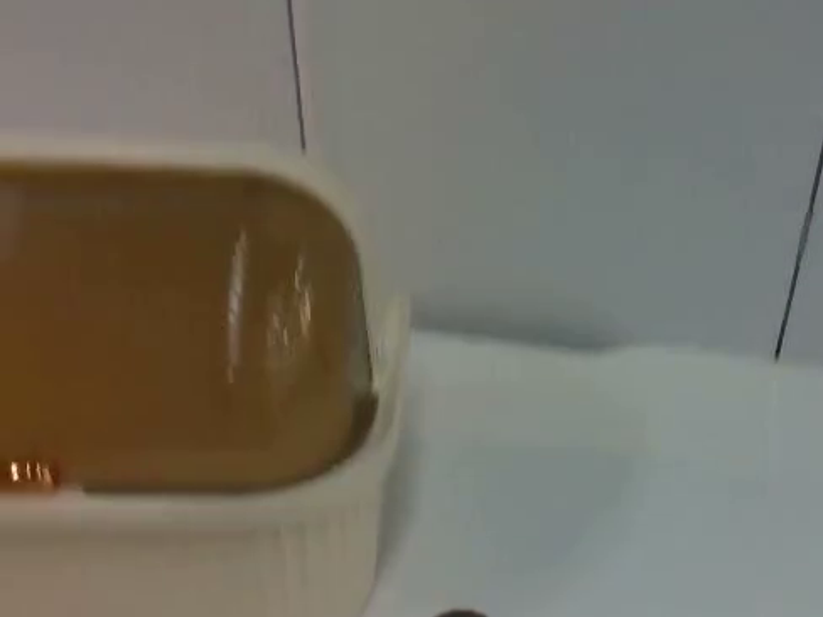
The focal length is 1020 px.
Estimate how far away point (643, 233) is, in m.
0.82
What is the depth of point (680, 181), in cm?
79.0
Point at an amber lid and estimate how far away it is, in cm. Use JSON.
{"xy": [186, 324], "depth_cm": 50.6}
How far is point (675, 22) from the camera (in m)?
0.72
